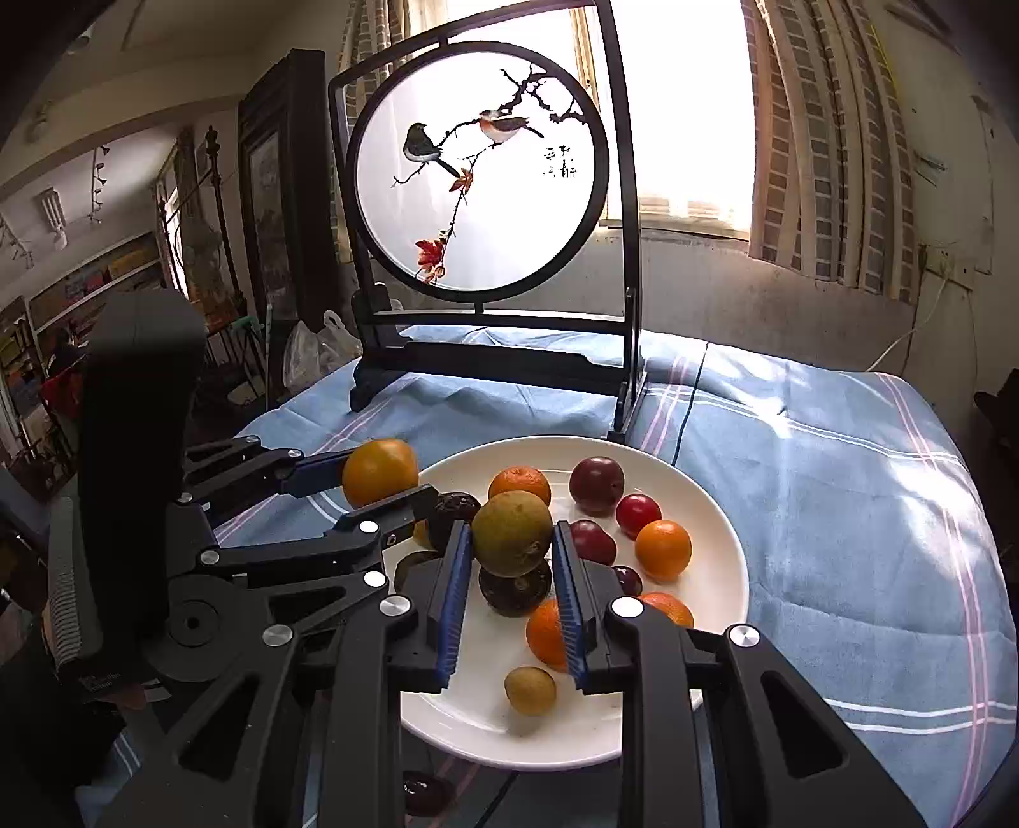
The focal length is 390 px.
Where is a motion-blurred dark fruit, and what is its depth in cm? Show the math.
Position in the image: (596, 478)
Edges: (569, 486), (623, 486)
Size in the image = 623 - 569 = 54 px
Actual size ~ 4.0 cm
Depth = focal length * actual size / size in the image = 390 * 4.0 / 54 = 28.9 cm
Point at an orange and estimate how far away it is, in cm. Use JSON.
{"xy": [380, 470], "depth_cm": 17.0}
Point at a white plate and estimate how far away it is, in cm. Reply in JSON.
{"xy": [472, 720], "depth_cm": 16.7}
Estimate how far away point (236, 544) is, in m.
0.285
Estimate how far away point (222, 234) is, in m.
1.498
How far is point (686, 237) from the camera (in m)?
0.839
